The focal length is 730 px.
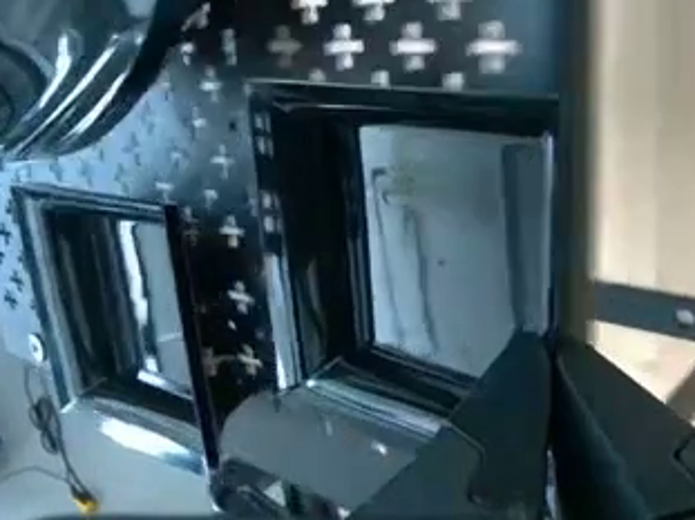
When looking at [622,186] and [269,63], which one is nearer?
[269,63]

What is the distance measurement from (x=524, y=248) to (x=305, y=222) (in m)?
0.05

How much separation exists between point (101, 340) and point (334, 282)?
0.270 ft

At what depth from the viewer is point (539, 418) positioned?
75 mm

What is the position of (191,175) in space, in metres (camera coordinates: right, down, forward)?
(-0.032, -0.018, 0.164)

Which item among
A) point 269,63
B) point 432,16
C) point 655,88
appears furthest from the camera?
point 655,88

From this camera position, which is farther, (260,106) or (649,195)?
(649,195)

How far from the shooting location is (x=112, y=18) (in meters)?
0.15

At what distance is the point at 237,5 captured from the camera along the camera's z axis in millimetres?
144

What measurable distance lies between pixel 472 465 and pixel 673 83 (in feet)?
0.64

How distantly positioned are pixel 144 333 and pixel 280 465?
5.4 centimetres

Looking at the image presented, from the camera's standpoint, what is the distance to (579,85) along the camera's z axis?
0.344ft

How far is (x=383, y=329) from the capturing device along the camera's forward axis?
14.8cm

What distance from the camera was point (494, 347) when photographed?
128 millimetres

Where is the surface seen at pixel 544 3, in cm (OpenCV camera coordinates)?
(2.8, -3.7, 10.1)

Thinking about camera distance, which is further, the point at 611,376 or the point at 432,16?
the point at 432,16

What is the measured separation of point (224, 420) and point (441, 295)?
0.219ft

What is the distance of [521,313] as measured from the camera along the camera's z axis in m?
0.12

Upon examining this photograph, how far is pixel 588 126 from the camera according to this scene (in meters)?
0.11

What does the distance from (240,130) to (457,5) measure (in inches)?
2.22

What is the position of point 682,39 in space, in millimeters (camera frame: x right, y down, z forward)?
(105, -70, 212)

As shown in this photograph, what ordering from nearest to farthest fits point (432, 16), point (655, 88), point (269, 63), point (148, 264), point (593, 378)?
point (593, 378), point (432, 16), point (269, 63), point (148, 264), point (655, 88)

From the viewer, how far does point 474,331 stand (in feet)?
0.43
